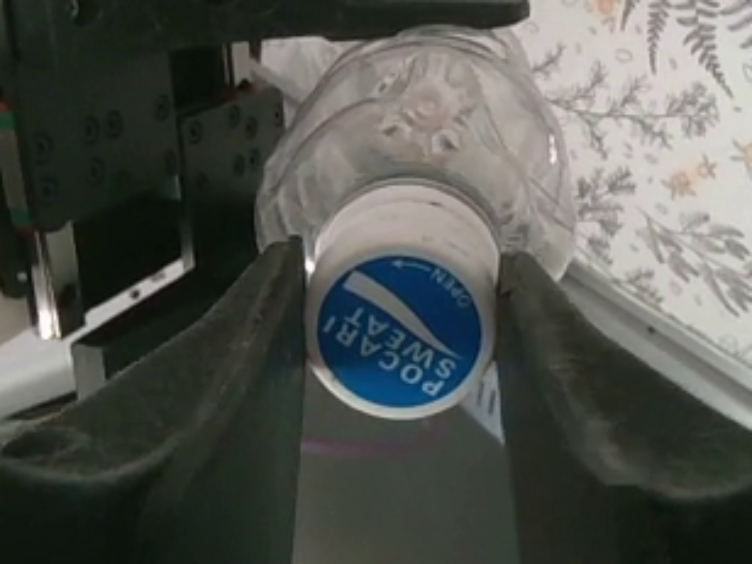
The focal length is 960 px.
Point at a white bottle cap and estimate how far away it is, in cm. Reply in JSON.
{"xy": [404, 282], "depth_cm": 14.0}
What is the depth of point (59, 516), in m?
0.046
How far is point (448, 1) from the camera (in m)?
0.239
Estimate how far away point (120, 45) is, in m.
0.209
